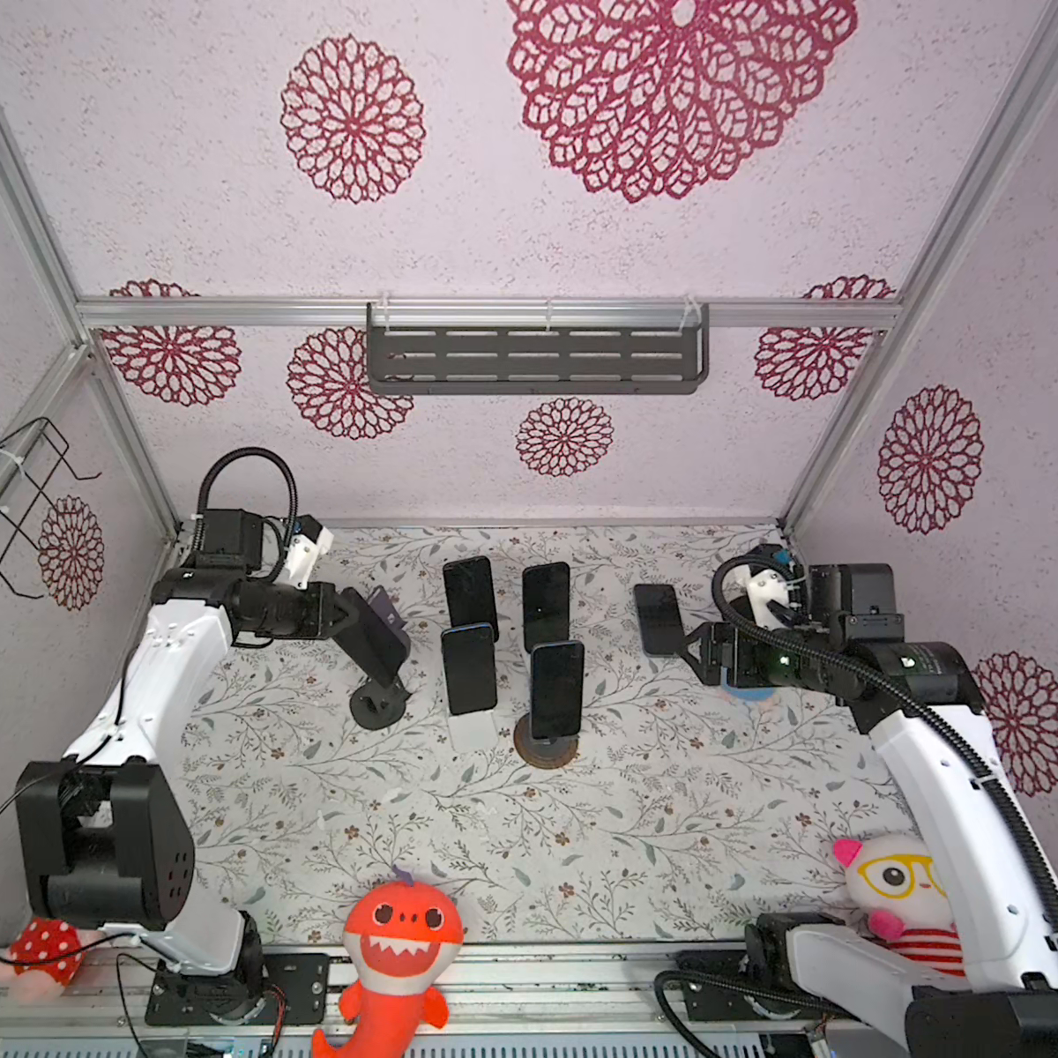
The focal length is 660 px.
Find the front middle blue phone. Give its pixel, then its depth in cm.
(469, 651), 88.0 cm
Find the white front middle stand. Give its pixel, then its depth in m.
(474, 733), 0.958 m
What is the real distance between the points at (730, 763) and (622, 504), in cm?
53.3
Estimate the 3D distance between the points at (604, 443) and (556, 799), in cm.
61.9
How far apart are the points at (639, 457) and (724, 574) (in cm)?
59.8
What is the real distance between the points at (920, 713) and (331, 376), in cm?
89.2
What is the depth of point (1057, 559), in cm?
74.6
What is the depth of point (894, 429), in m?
1.014
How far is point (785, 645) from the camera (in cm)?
63.2
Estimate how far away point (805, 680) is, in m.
0.607
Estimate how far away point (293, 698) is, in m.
1.002
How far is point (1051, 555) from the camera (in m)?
0.750
